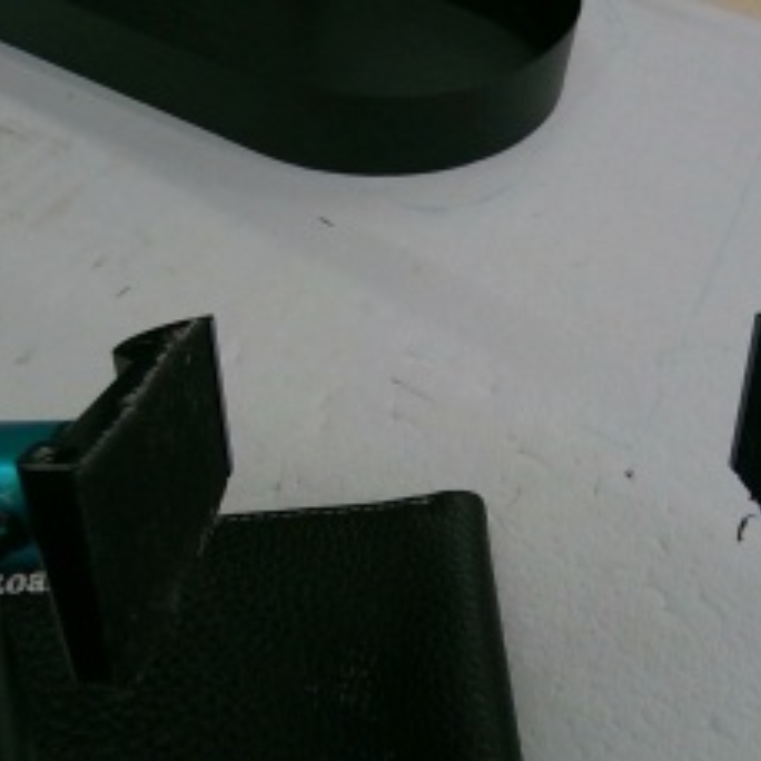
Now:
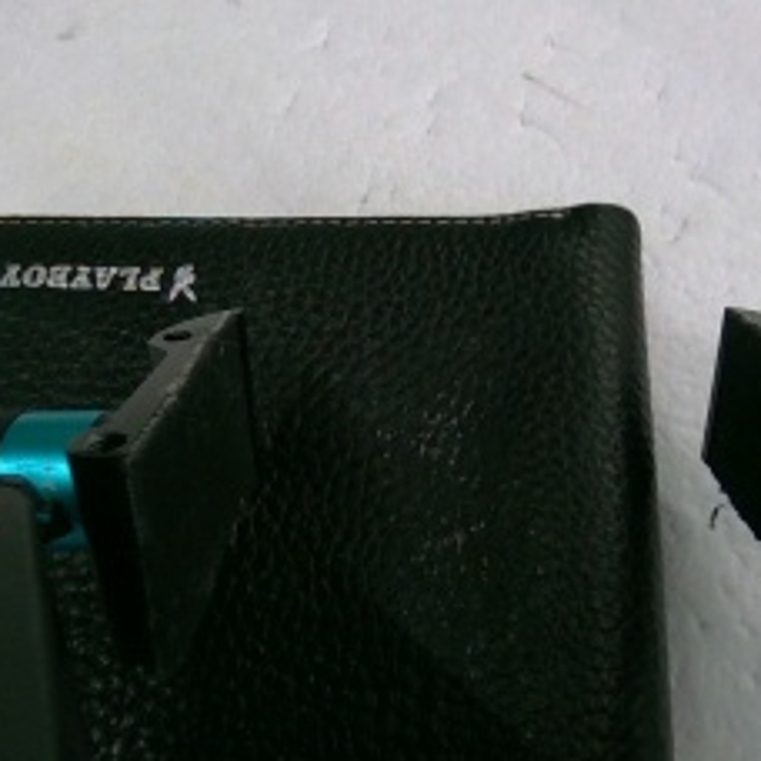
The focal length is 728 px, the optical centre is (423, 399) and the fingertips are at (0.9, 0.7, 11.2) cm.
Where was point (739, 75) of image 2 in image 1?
[546, 371]
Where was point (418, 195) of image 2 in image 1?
[319, 482]
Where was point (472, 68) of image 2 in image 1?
[352, 375]
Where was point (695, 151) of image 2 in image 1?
[521, 432]
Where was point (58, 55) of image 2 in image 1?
[15, 377]
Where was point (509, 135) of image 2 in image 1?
[384, 428]
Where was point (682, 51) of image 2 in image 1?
[505, 355]
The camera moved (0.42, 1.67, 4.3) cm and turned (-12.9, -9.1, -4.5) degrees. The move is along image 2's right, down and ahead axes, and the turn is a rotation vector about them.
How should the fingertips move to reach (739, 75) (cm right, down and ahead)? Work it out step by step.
In image 1: (546, 371)
Lens distortion: small
Without the rotation = (546, 371) rotated by (12.9, 9.1, 4.5) degrees = (685, 213)
Shift in y = 213 − 75 = 138 px
Pixels from centre = 213 − 399 = -186 px
Depth = (focal length × move down − pixels from centre × move ahead) ÷ shift = (728 × 1.67 − (-186) × 4.3) ÷ 138 = (1215.76 − (-799.8)) ÷ 138 = 2015.56 ÷ 138 = 14.6 cm
Right of the camera = (x − centre x) × depth ÷ focal length = (739 − 423) × 14.6 ÷ 728 = 6.3 cm
Down from the camera = (y − centre y) × depth ÷ focal length = (75 − 399) × 14.6 ÷ 728 = -6.5 cm
From the fingertips = (right, down, depth) − fingertips = (6.3, -6.5, 14.6) − (0.9, 0.7, 11.2) = (5.4, -7.2, 3.4) cm
Would closing now pinch that exact spot? no
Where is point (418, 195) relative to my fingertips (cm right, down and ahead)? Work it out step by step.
In image 1: (319, 482)
Lens distortion: small
Without the rotation = (319, 482) rotated by (12.9, 9.1, 4.5) degrees = (436, 313)
Shift in y = 313 − 195 = 118 px
Pixels from centre = 313 − 399 = -86 px
Depth = (focal length × move down − pixels from centre × move ahead) ÷ shift = (728 × 1.67 − (-86) × 4.3) ÷ 118 = (1215.76 − (-369.8)) ÷ 118 = 1585.56 ÷ 118 = 13.4 cm
Right of the camera = (x − centre x) × depth ÷ focal length = (418 − 423) × 13.4 ÷ 728 = -0.1 cm
Down from the camera = (y − centre y) × depth ÷ focal length = (195 − 399) × 13.4 ÷ 728 = -3.8 cm
From the fingertips = (right, down, depth) − fingertips = (-0.1, -3.8, 13.4) − (0.9, 0.7, 11.2) = (-1.0, -4.5, 2.2) cm
Would closing now pinch that exact spot? no
